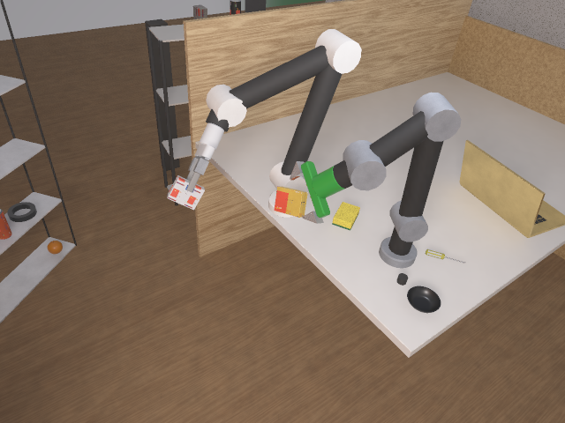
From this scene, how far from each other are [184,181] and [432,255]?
79.8 centimetres

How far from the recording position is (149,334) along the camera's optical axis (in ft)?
6.25

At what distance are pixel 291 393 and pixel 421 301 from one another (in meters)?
0.75

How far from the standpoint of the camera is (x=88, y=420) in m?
1.61

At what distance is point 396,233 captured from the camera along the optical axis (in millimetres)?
1330

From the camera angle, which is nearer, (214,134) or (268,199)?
(214,134)

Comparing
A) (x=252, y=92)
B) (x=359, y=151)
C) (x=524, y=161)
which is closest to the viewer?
(x=359, y=151)

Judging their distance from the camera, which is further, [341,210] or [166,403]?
[166,403]

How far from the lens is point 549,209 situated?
164.9 centimetres

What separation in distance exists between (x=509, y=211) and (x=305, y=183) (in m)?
0.73

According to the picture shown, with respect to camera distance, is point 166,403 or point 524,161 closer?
point 166,403

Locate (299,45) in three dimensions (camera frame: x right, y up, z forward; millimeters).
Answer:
(73, 706, 1891)

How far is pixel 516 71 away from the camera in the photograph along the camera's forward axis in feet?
7.68

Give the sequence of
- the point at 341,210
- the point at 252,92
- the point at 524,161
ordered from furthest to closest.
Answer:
the point at 524,161, the point at 341,210, the point at 252,92

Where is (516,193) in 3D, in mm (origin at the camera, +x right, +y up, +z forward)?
(777, 60, 1483)

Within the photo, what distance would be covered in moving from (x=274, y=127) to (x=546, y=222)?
1.14 m

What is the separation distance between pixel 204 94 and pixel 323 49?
65.6 cm

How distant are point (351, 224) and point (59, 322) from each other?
4.390 feet

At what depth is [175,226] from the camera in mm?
2435

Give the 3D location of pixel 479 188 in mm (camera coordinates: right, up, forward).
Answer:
(729, 86, 1647)

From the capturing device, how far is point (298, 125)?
1373 mm

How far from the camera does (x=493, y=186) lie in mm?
1575

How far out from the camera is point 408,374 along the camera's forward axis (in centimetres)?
184.7
